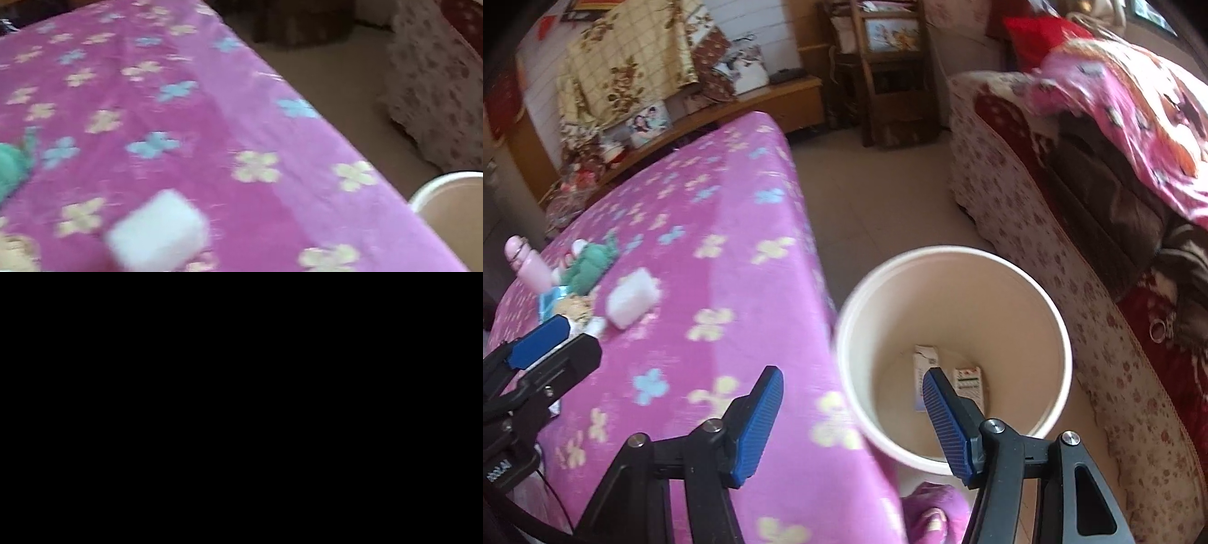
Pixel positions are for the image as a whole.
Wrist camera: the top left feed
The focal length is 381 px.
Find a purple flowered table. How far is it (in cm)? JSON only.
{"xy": [228, 141], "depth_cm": 33.4}
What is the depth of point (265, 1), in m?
1.34
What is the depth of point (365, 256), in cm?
25.7
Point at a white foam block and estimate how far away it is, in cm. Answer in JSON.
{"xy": [157, 237], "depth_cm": 21.9}
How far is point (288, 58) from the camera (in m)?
1.39
